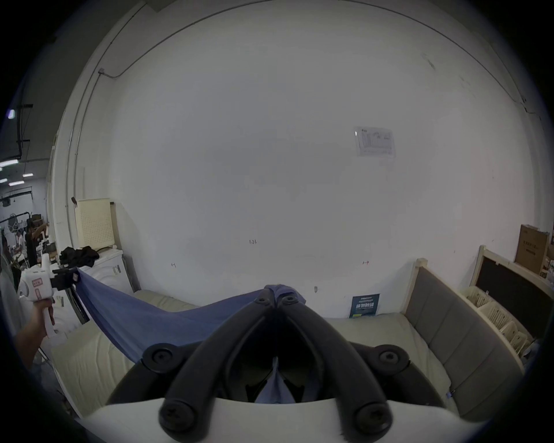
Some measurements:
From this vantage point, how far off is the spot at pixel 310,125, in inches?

Approx. 28.5 in.

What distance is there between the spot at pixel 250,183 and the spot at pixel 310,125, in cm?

Approx. 43.1 cm.

